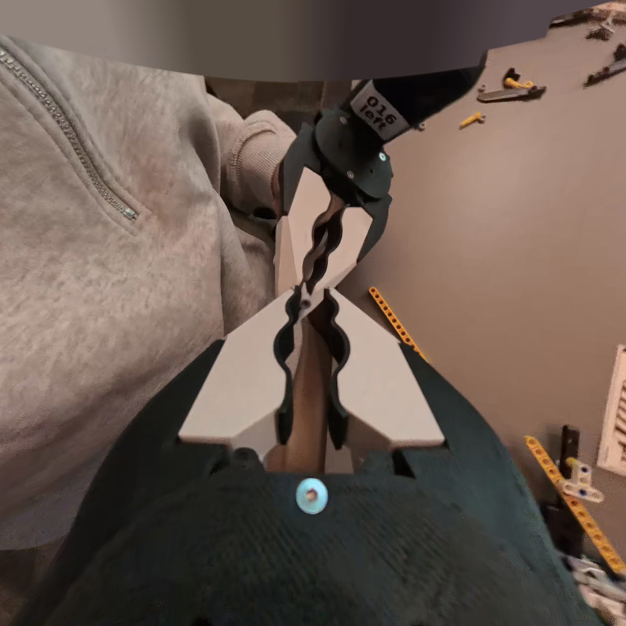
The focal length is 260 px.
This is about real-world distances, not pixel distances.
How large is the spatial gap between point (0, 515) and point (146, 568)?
0.187 meters

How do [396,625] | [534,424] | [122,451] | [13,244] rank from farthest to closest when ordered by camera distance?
[534,424], [13,244], [122,451], [396,625]

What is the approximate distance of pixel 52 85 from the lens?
12.4cm

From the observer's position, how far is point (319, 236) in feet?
0.791

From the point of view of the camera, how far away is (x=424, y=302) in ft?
0.920

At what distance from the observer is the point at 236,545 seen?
4.4 centimetres

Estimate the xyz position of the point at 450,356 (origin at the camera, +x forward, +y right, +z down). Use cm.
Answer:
(26.5, 14.0, 4.3)

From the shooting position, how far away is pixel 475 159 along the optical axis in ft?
0.959

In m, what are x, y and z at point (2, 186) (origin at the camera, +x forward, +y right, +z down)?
(0.116, -0.135, -0.056)

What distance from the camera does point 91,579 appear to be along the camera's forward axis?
41 mm

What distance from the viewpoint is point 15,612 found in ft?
3.736

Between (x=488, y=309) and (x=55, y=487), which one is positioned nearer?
(x=55, y=487)

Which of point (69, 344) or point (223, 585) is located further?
point (69, 344)

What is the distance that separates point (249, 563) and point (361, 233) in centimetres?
18.9

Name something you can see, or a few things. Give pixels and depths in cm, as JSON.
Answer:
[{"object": "small white lego connector", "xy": [581, 486], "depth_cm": 19.7}]

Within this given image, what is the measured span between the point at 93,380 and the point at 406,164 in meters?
0.354

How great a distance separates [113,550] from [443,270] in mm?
306

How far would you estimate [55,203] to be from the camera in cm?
13.4
